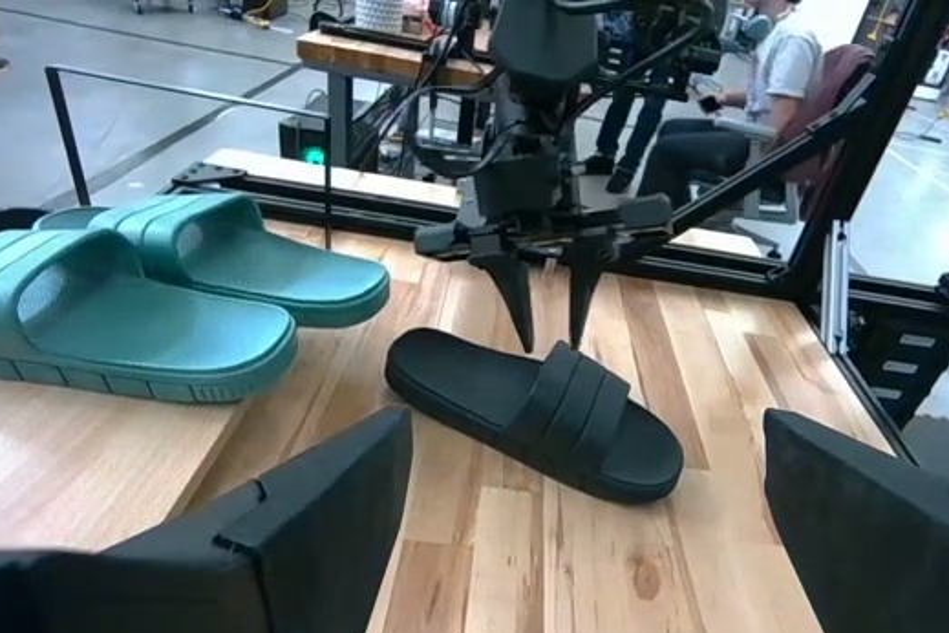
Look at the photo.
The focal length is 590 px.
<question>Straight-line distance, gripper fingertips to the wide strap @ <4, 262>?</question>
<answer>0.415 m</answer>
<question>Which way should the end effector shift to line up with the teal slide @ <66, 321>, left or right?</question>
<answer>left</answer>
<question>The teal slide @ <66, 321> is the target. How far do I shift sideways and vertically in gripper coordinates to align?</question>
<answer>left 0.302 m, down 0.059 m</answer>
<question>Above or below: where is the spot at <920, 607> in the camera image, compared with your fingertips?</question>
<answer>below</answer>
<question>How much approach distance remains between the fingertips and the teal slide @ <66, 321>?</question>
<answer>0.242 m</answer>
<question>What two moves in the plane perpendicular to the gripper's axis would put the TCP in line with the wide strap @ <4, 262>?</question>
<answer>left 0.333 m, down 0.024 m</answer>
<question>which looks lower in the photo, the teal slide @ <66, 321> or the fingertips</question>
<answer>the fingertips</answer>
